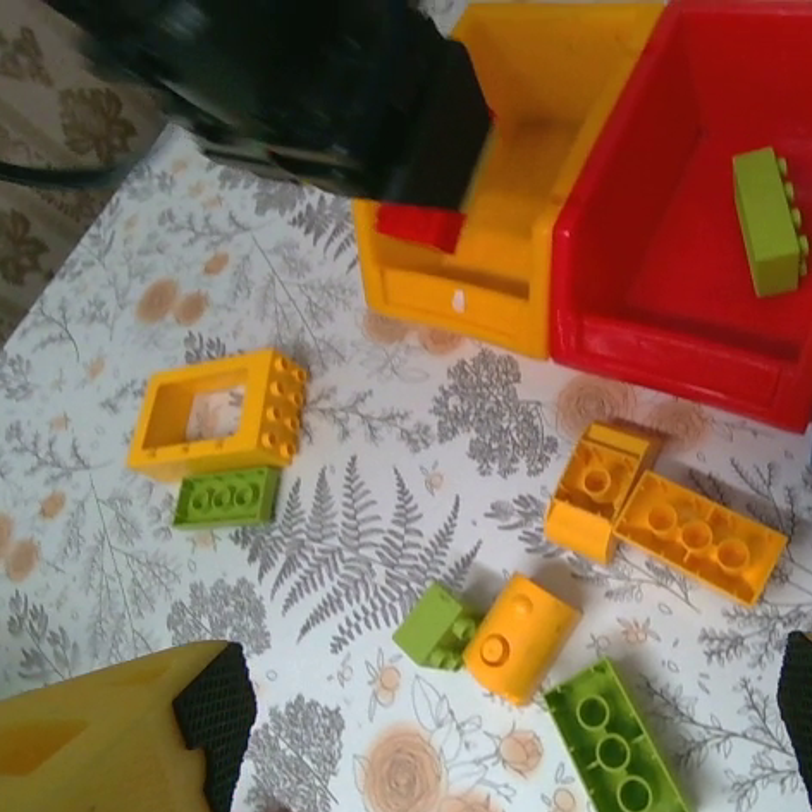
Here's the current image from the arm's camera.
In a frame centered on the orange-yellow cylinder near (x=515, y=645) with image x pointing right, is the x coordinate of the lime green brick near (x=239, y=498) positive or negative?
Negative.
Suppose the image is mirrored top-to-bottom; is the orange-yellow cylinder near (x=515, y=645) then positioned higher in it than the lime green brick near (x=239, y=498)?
Yes.
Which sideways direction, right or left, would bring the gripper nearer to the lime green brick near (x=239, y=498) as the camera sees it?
Left.
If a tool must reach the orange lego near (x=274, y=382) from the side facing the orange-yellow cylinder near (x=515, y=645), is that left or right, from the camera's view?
Right.
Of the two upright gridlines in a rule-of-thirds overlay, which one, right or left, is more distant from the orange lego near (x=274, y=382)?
Right.
